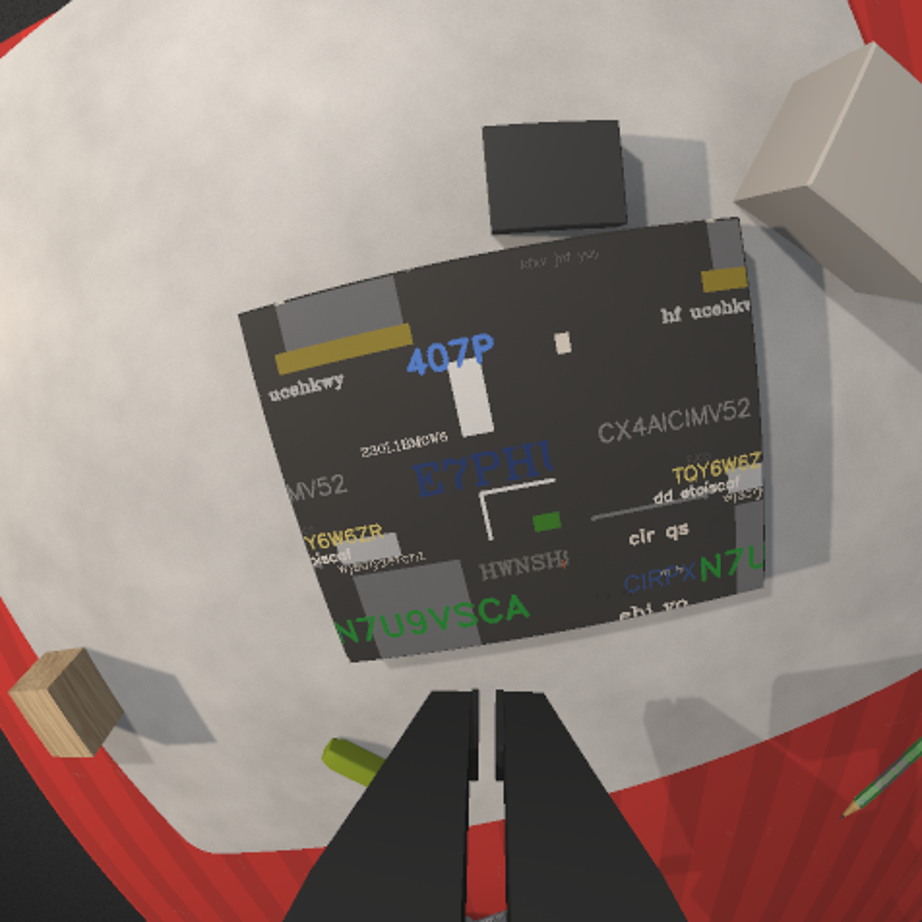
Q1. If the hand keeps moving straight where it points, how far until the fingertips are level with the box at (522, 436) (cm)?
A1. 9.6 cm or so.

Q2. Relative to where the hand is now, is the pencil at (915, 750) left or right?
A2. Hmm, right.

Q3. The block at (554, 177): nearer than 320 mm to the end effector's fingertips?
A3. yes

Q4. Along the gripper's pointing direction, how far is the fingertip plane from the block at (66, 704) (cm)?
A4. That'd be 8.7 cm.

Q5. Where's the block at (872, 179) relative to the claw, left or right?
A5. I'm going with right.

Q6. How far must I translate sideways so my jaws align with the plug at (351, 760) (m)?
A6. About 0.068 m left, I think.

